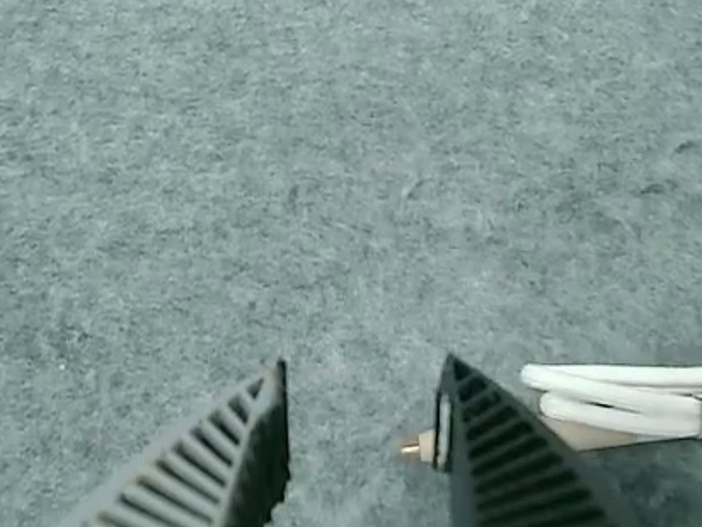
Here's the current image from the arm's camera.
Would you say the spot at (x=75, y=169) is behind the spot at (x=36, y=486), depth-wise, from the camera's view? yep
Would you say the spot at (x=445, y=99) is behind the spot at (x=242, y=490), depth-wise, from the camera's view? yep
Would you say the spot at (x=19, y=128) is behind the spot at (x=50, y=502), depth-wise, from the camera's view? yep
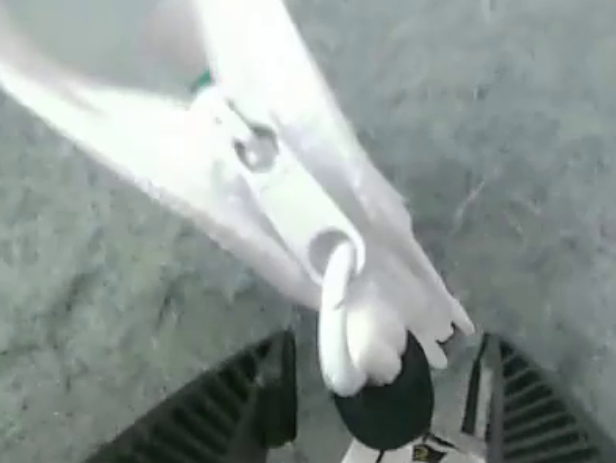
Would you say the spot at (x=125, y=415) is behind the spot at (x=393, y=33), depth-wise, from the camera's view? nope
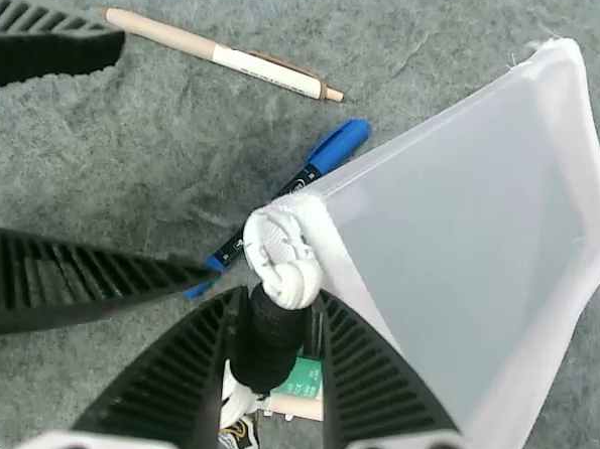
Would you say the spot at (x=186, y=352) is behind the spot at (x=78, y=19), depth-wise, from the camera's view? nope
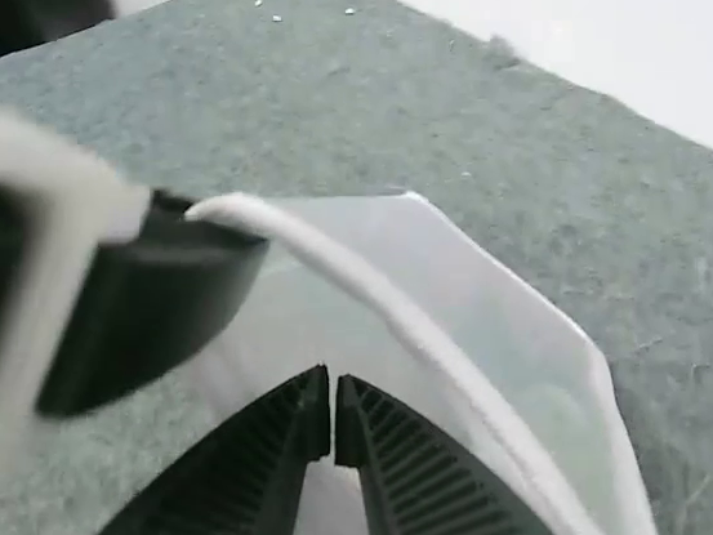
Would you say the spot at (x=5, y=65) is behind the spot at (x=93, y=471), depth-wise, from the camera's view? yep
